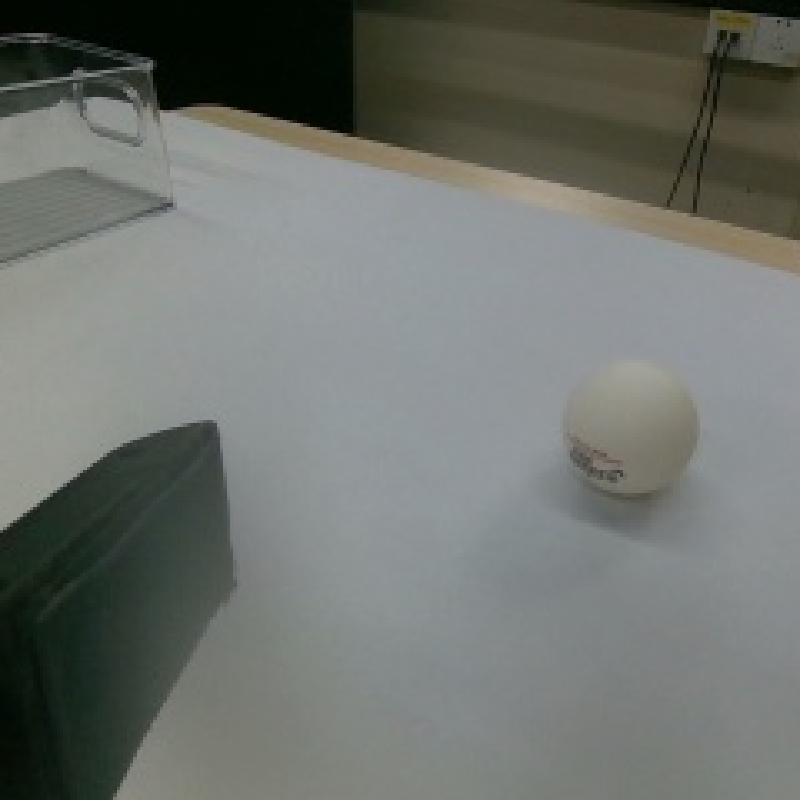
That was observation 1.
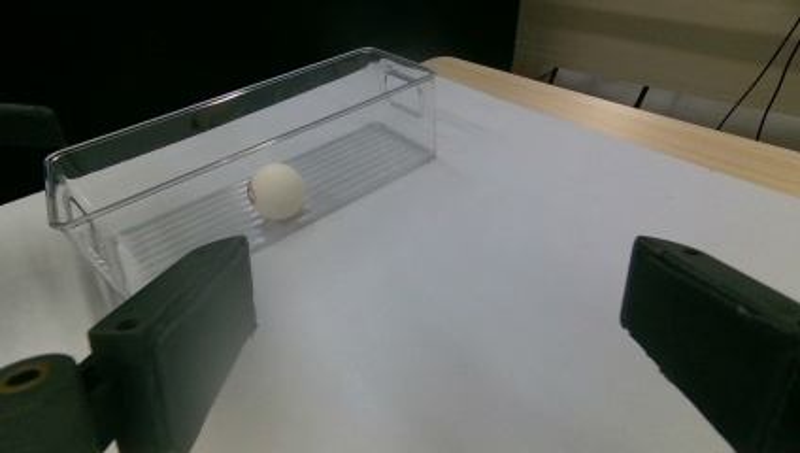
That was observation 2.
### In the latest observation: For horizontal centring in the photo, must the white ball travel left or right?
right

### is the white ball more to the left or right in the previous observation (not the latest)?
right

